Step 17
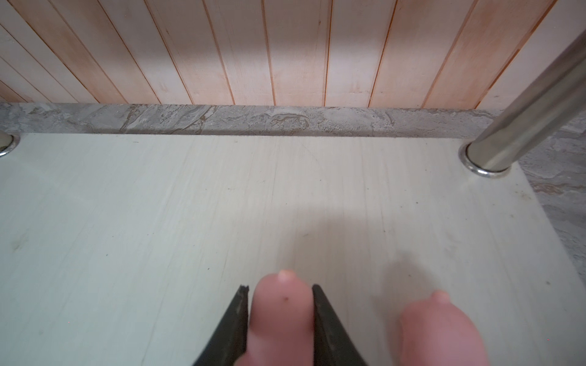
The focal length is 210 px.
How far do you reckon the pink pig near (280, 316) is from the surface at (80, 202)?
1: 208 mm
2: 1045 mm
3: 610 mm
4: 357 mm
1: 208 mm
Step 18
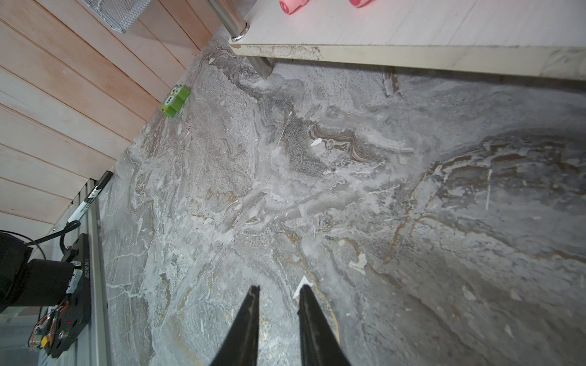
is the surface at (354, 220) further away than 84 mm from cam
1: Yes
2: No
1: Yes
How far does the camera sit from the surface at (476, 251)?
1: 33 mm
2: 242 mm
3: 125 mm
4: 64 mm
3: 125 mm
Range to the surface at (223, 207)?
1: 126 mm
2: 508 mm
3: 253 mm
3: 253 mm
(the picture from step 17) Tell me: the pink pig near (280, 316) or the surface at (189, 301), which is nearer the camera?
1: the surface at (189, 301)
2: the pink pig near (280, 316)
2: the pink pig near (280, 316)
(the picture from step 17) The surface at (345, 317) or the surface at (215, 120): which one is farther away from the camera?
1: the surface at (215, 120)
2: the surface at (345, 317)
1: the surface at (215, 120)
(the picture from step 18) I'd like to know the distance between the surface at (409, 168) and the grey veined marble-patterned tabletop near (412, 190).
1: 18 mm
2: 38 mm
1: 18 mm
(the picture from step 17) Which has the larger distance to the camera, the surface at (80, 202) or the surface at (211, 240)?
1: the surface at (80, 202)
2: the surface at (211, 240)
1: the surface at (80, 202)
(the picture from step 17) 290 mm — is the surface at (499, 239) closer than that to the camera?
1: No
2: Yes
2: Yes
